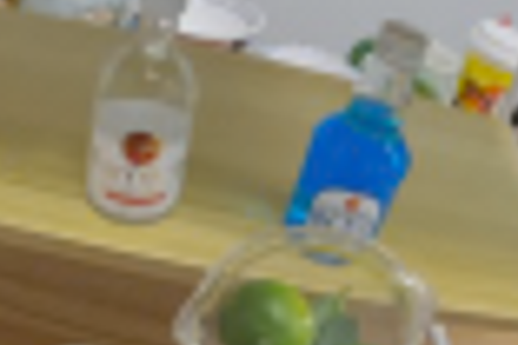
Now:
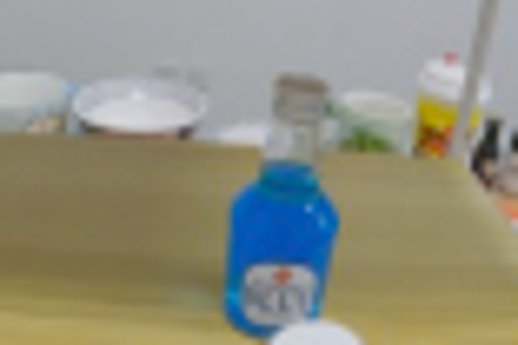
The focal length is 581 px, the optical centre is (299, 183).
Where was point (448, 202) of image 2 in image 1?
[494, 162]
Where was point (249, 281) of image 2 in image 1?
[318, 204]
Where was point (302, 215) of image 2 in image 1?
[380, 152]
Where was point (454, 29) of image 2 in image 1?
out of view
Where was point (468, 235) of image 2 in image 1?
[507, 196]
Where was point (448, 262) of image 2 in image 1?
[487, 217]
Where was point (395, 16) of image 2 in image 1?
out of view
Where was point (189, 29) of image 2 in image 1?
out of view
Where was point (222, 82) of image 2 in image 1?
out of view
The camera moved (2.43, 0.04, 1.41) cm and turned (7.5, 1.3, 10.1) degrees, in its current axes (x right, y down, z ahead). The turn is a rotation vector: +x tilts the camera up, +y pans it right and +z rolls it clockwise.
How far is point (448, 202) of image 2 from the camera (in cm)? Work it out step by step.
Match in image 1: (494, 162)
Lens distortion: too large to triangulate
Estimated depth ~ 34.5 cm
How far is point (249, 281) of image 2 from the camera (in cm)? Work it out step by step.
Match in image 1: (318, 204)
Lens distortion: small
Corrected for the turn = (318, 204) rotated by (-7.5, -1.3, -10.1) degrees = (315, 278)
Shift in x = 315 - 249 = 66 px
Pixels from centre = 315 - 299 = 16 px
Depth = (focal length * move right - pixels from centre * move ahead) / shift = (581 * 2.43 - 16 * 1.41) / 66 = (1411.83 - 22.56) / 66 = 1389.27 / 66 = 21.0 cm
